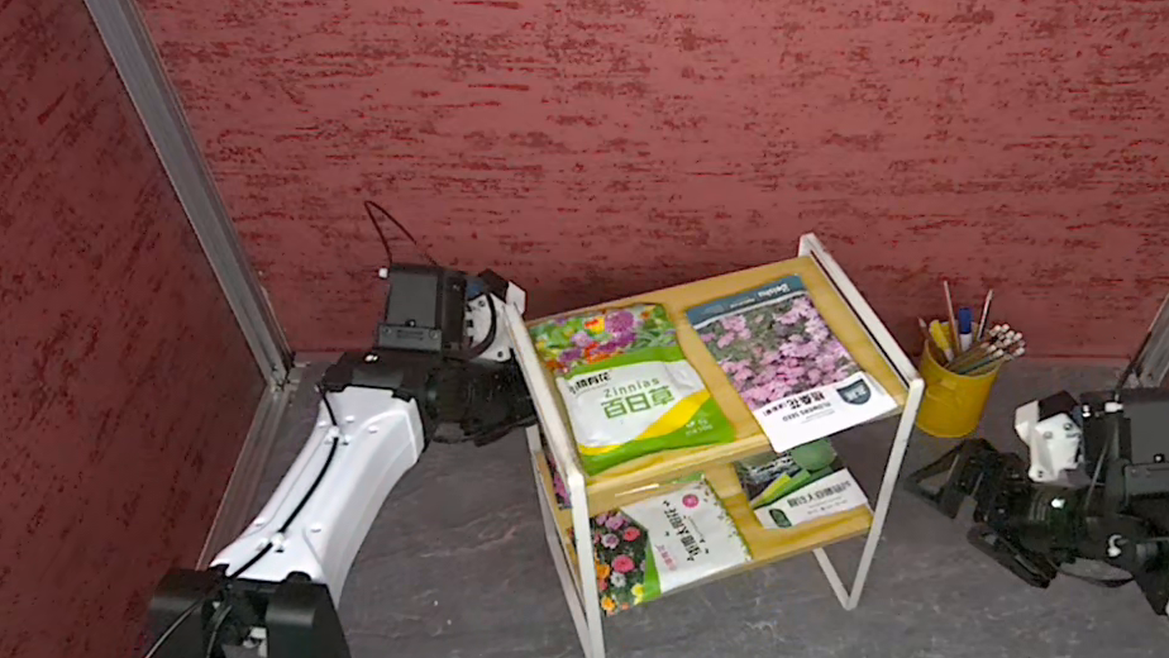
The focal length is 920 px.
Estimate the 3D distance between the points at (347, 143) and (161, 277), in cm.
25.0
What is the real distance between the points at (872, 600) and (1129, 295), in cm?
55.5
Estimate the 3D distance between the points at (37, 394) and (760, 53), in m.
0.748
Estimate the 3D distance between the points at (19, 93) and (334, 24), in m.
0.282
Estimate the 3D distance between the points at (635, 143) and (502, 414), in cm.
38.5
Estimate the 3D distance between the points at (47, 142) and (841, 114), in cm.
76.6
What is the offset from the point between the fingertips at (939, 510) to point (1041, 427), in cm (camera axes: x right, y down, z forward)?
7.0, -7.4, -5.6
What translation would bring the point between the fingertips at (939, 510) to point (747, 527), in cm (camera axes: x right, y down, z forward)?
-16.9, 1.9, 4.4
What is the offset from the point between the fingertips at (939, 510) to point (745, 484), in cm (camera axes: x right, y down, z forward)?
-16.8, -2.1, 7.5
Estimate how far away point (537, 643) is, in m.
0.973
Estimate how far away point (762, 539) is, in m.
0.860
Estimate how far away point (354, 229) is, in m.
1.113
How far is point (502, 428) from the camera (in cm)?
81.7
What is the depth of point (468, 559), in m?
1.039
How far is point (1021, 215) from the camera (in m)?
1.097
